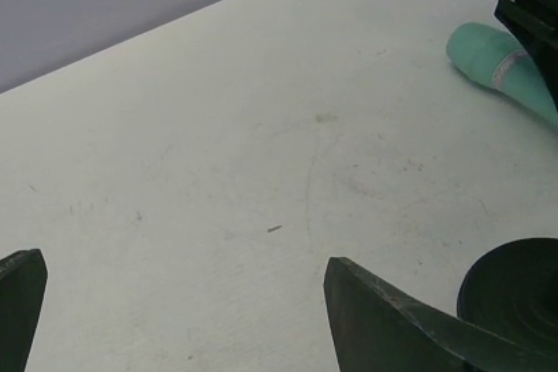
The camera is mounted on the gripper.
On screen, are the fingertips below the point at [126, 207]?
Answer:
yes
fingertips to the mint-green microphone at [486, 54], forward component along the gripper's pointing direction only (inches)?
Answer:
about 12.0 in
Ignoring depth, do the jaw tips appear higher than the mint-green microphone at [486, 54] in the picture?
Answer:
no
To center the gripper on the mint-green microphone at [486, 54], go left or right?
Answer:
right
